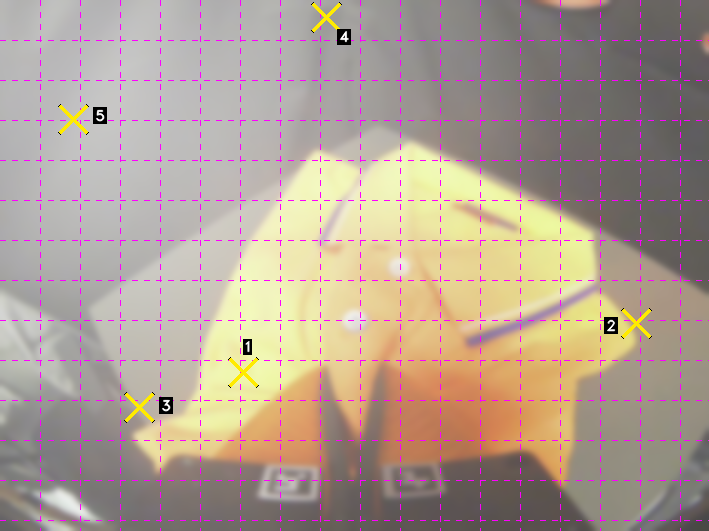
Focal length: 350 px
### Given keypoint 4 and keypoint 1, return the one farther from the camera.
Of keypoint 4 and keypoint 1, the camera is farther from keypoint 4.

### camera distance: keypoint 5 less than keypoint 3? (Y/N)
N

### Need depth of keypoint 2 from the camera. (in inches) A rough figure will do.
Keypoint 2 has a depth from the camera of 7 inches.

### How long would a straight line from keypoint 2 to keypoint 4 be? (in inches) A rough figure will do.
The distance of keypoint 2 from keypoint 4 is about 30 inches.

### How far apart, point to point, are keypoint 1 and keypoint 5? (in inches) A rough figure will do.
Keypoint 1 and keypoint 5 are 22 inches apart.

